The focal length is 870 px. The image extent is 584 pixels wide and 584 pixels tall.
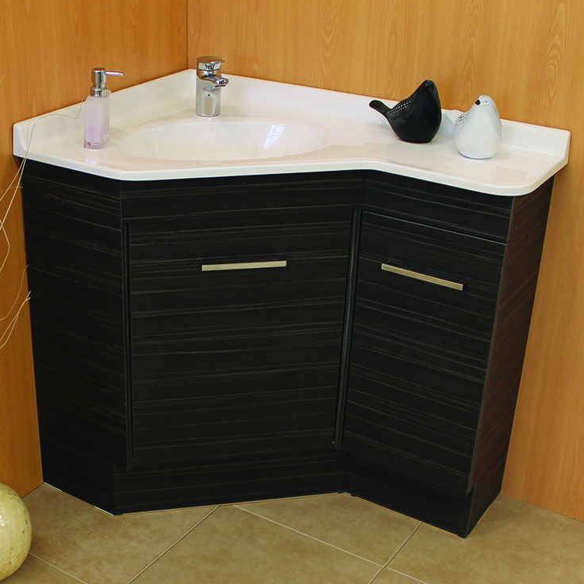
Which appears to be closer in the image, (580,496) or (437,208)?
(437,208)

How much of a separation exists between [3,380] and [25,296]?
19cm

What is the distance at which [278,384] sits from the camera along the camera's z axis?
76.4 inches

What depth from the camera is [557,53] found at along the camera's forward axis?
71.1 inches

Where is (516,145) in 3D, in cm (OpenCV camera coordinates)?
(49, -32, 189)

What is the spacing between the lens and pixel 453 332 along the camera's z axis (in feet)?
5.92

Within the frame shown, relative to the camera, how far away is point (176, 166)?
65.8 inches

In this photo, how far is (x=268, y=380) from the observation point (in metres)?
1.93

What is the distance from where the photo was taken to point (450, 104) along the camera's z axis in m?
1.97

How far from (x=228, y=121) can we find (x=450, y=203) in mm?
616

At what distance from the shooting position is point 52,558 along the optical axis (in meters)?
1.89

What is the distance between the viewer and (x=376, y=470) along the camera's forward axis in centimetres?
208

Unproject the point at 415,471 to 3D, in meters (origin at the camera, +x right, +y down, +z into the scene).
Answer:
(0.28, 0.41, 1.98)

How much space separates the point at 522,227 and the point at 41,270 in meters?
1.01

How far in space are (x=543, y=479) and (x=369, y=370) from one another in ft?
1.82

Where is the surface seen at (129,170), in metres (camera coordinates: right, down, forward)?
(-0.30, -0.23, 1.63)

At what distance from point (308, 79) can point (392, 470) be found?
0.95 metres

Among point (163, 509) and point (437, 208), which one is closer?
point (437, 208)

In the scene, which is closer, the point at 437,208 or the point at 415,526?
the point at 437,208

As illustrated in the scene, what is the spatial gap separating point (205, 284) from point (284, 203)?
9.2 inches

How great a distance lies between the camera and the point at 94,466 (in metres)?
2.01
